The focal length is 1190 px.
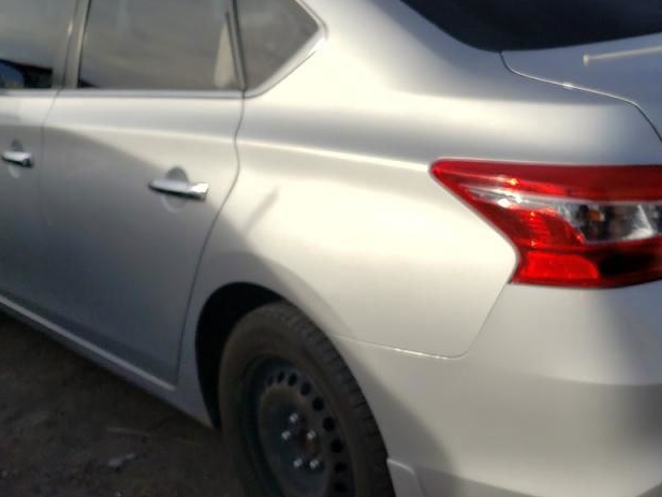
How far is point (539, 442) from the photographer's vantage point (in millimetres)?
2312

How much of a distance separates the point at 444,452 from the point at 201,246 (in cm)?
93

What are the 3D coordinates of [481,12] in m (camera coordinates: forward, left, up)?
(2.78, -0.35, 0.56)

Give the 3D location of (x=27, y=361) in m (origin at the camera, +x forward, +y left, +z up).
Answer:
(4.95, 1.23, -0.46)

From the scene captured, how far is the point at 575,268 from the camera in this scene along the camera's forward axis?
86.7 inches

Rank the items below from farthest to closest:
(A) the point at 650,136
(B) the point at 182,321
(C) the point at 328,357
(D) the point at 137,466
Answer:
(D) the point at 137,466
(B) the point at 182,321
(C) the point at 328,357
(A) the point at 650,136

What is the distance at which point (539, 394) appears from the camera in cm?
227

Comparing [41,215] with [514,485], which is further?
[41,215]

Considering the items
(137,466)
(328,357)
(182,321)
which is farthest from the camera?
(137,466)

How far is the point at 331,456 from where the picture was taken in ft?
9.49

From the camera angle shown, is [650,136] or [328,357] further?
[328,357]

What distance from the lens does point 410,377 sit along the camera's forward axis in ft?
8.22

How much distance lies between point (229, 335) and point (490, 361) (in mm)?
1068

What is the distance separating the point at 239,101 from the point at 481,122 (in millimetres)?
857

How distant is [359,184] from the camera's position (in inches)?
102

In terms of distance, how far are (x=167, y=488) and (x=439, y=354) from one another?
1.61m

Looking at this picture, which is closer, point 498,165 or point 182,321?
point 498,165

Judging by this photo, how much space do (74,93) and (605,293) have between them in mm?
2134

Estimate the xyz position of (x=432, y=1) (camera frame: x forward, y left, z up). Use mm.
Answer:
(2807, -243, 587)

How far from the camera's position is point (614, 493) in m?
2.24

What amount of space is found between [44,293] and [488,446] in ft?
7.09

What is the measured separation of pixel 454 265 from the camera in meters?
2.36

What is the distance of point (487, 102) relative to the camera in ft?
7.89
